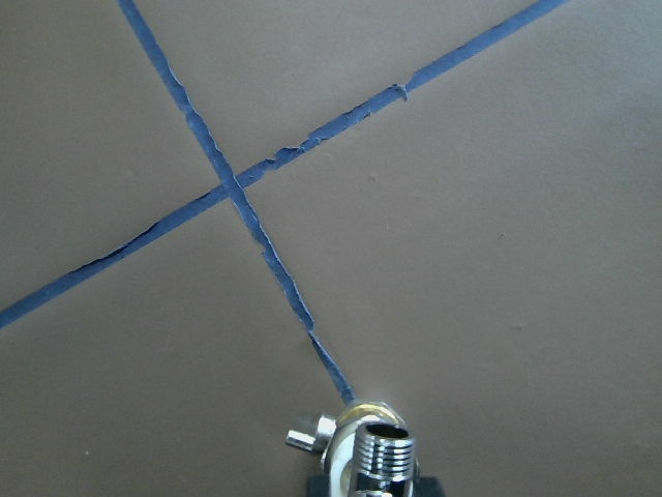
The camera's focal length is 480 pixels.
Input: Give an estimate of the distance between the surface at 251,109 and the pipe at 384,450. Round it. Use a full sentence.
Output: The surface at 251,109 and the pipe at 384,450 sit about 24 cm from each other.
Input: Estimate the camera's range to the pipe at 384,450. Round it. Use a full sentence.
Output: In this image, the depth of the pipe at 384,450 is roughly 15 cm.
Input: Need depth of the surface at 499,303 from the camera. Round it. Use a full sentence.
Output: From the viewpoint of this photo, the surface at 499,303 is 29 cm away.
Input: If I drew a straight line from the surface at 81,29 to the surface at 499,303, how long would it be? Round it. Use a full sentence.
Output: From the surface at 81,29 to the surface at 499,303 it is 33 cm.
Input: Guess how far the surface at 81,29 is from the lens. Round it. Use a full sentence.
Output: The depth of the surface at 81,29 is 33 cm.
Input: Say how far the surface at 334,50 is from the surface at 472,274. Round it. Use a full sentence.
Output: From the surface at 334,50 to the surface at 472,274 it is 17 cm.
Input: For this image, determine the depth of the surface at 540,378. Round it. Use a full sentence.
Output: The distance between the camera and the surface at 540,378 comes out to 28 cm.
